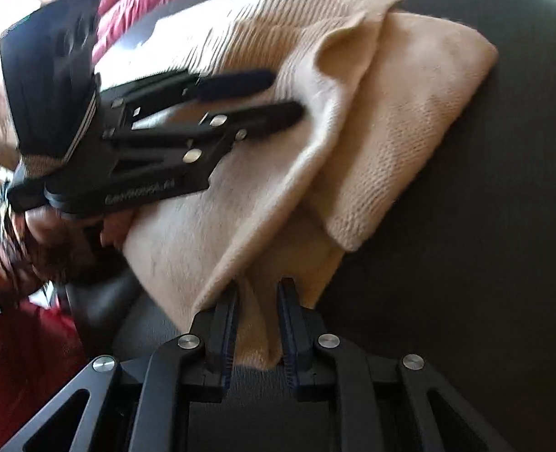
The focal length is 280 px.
| distance camera to the point at (117,5) | 119 cm |
| distance camera to the point at (254,21) | 18 cm |
| distance camera to the point at (114,154) | 11 cm |
| distance camera to the point at (291,237) | 12 cm |
| distance camera to the point at (73,75) | 10 cm |
| distance camera to the point at (226,188) | 14 cm |
| the point at (366,26) camera depth | 13 cm |
| Distance (the point at (254,21), the point at (366,26)) | 10 cm |
